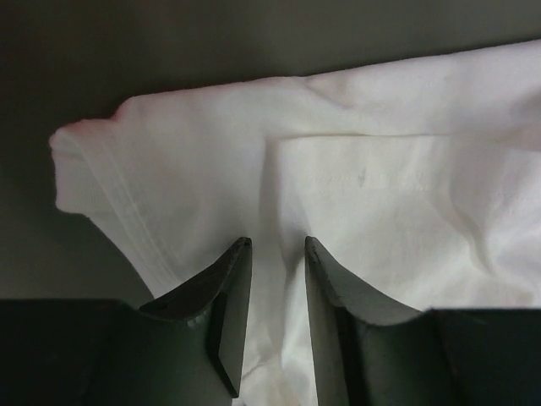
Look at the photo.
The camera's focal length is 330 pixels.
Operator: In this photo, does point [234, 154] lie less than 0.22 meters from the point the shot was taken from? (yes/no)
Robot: Yes.
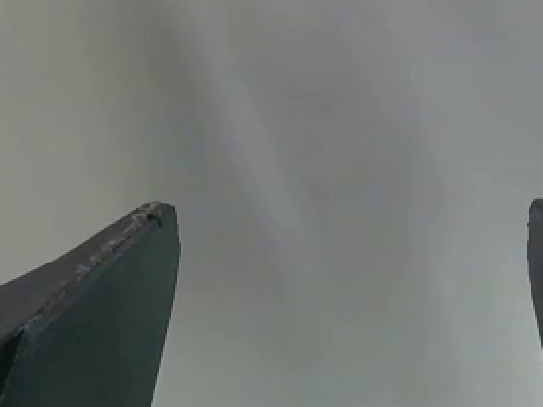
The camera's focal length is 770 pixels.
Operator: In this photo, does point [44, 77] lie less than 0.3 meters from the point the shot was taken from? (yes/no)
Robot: Yes.
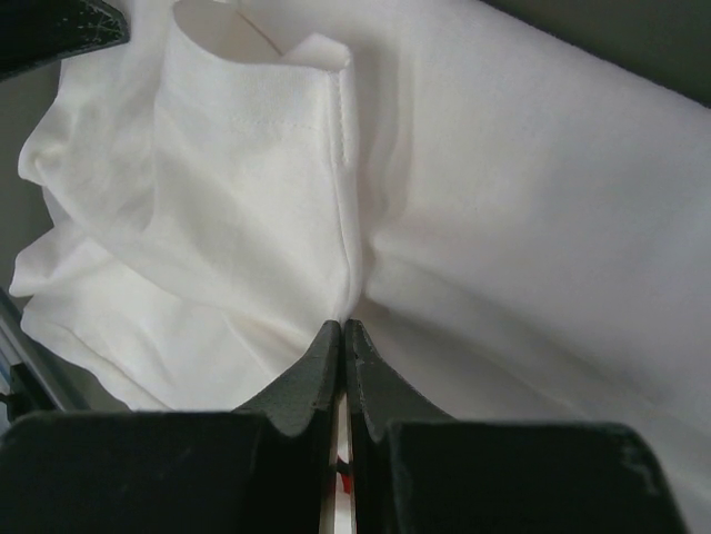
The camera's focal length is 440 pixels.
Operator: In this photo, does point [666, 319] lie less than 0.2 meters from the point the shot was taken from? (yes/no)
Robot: Yes.
